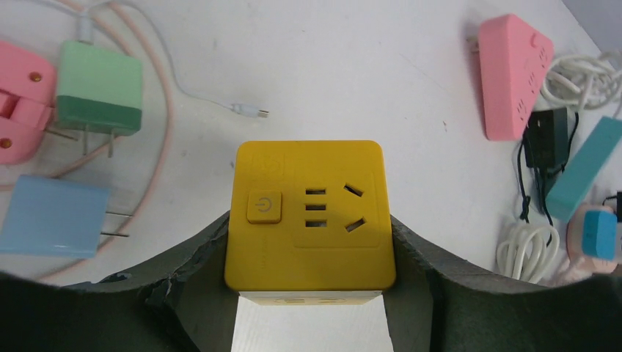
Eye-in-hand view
Operator: Point column 117, row 147 is how far from the camera?
A) 21.0 centimetres
B) 148.2 centimetres
C) 77.3 centimetres
D) 40.3 centimetres
Robot: A
Operator: The pink triangular strip seen at column 513, row 73 is how far from the camera?
A) 32.1 centimetres
B) 53.6 centimetres
Robot: A
Operator: The power button seen at column 265, row 207 is how far from the camera?
A) 44.2 centimetres
B) 22.4 centimetres
C) 11.3 centimetres
Robot: C
Operator: The green charger seen at column 99, row 95 is how far from the camera?
A) 6.8 centimetres
B) 4.1 centimetres
C) 18.1 centimetres
D) 11.1 centimetres
Robot: C
Operator: Point column 408, row 143 is how far from the camera?
A) 21.5 centimetres
B) 31.7 centimetres
Robot: B
